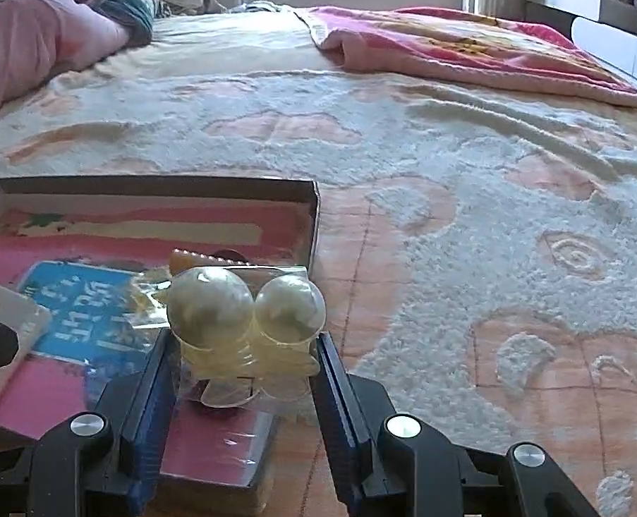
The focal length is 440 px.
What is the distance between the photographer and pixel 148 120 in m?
0.510

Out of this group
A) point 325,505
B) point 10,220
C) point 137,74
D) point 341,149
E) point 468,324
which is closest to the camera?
point 325,505

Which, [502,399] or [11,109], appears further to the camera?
[11,109]

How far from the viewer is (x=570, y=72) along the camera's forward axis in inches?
29.34

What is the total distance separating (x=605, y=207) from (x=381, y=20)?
1000 millimetres

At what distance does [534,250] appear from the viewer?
0.306m

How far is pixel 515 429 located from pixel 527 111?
51.6 cm

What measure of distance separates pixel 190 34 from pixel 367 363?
1.183 m

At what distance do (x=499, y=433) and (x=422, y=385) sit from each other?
0.049 m

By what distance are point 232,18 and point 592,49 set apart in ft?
5.635

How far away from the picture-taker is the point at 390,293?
272 mm

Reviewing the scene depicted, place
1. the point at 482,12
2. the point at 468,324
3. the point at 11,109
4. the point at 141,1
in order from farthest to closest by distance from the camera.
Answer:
the point at 482,12 > the point at 141,1 > the point at 11,109 > the point at 468,324

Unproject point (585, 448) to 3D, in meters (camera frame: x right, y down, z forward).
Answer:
(0.142, 0.097, 0.176)

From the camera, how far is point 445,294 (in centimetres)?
27.1

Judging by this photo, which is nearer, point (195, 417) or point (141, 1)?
point (195, 417)

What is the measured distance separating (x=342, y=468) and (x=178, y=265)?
186mm

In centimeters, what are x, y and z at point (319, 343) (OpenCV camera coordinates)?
(0.1, 2.2, 11.2)

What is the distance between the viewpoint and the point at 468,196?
0.372 metres

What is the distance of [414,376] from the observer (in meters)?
0.220

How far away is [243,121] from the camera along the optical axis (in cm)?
49.8

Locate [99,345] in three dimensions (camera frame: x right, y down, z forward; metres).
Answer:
(-0.122, 0.051, 0.220)

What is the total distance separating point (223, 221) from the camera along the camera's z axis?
322 millimetres

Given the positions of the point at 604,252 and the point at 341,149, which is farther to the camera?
the point at 341,149
